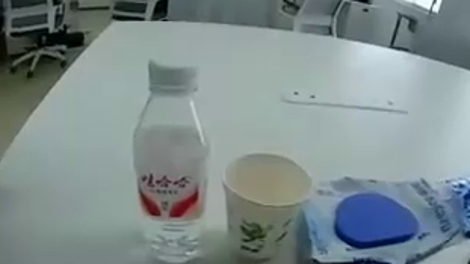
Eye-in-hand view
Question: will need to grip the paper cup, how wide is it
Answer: 0.062 m

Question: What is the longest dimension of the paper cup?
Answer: 0.092 m

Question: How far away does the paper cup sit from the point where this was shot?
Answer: 0.267 m

